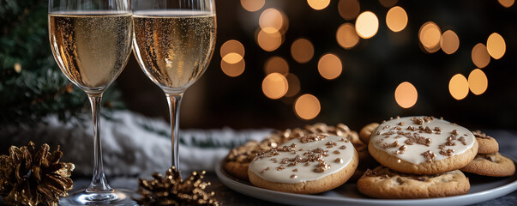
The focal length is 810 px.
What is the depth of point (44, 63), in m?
0.848
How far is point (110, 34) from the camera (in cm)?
60.6
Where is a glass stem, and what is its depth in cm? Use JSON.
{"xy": [97, 149], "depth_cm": 62.8}
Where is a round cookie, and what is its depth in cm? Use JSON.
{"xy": [411, 184], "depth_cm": 57.7}
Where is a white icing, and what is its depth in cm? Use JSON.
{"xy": [301, 166], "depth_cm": 60.0}
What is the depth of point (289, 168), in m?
0.599
